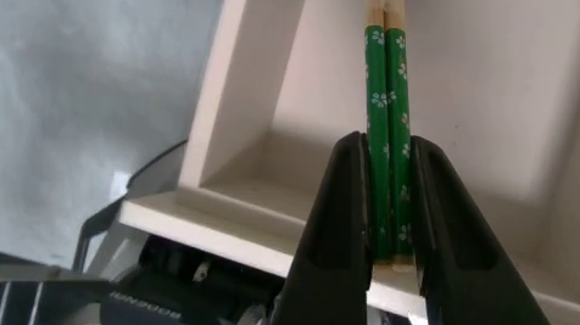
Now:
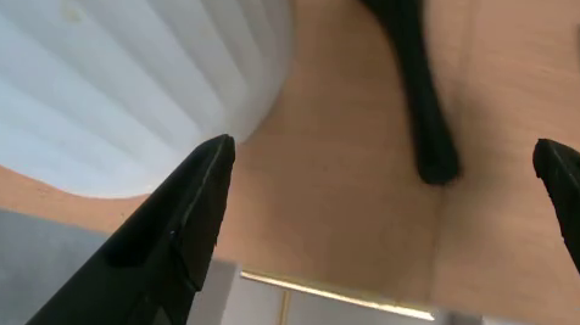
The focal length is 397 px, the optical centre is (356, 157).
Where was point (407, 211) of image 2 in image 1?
out of view
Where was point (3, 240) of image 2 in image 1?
out of view
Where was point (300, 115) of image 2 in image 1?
out of view
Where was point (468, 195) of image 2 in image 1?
out of view
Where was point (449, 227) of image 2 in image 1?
out of view
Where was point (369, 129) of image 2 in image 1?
out of view
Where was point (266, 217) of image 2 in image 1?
out of view
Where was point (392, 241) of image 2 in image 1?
out of view
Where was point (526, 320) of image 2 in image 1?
out of view
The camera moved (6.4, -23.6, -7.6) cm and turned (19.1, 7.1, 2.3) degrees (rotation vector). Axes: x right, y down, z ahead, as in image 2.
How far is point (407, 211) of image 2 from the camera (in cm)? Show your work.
In image 1: out of view, so can't triangulate
Estimated depth ~ 17.7 cm
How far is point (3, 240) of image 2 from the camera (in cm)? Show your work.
In image 1: out of view, so can't triangulate
Estimated depth ~ 87.8 cm
